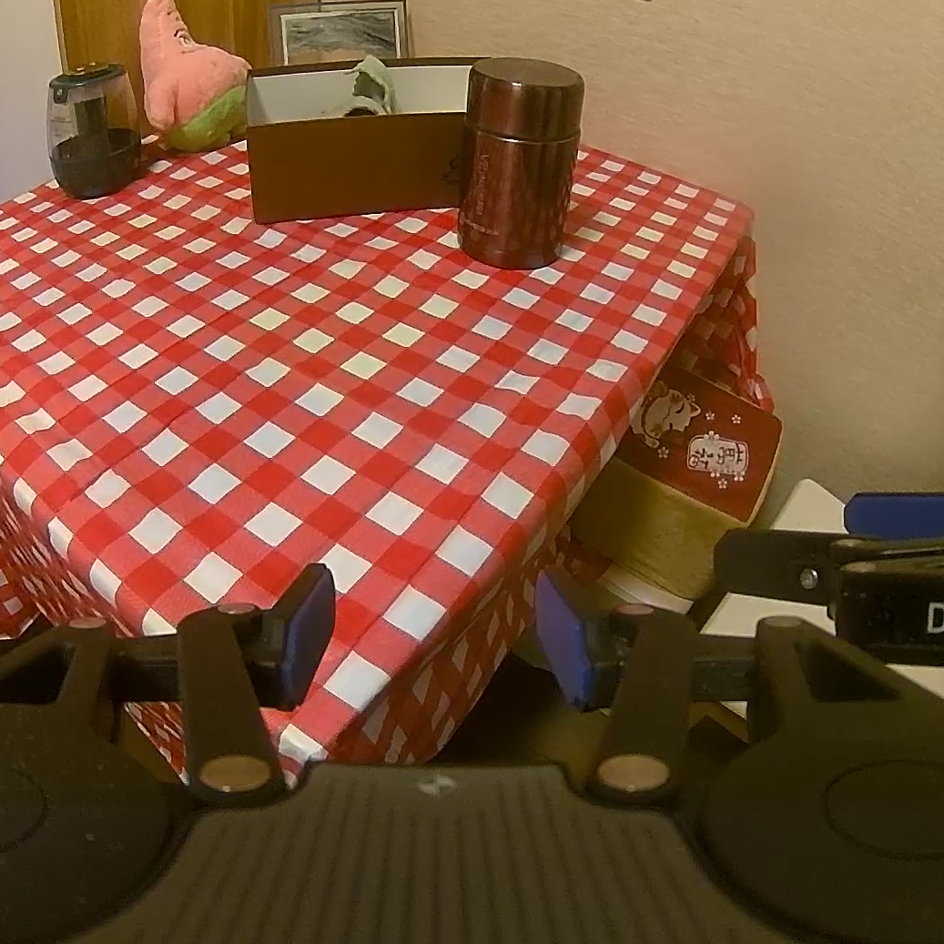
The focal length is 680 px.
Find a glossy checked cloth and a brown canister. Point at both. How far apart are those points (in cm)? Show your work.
Glossy checked cloth: pixel (147, 401), depth ~ 49.8 cm
Brown canister: pixel (522, 118), depth ~ 56.0 cm
Gap across the image ~ 39.3 cm
Depth gap = 56.0 - 49.8 = 6.2 cm
Distance = sqrt(gap across the image**2 + depth gap**2) = sqrt(39.3**2 + 6.2**2) = 39.8 cm
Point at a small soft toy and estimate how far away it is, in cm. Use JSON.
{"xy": [193, 86], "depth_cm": 78.8}
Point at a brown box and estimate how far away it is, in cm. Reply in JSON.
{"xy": [315, 167], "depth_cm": 68.2}
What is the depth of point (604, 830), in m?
0.051
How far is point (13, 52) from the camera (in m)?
0.809
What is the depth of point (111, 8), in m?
0.743
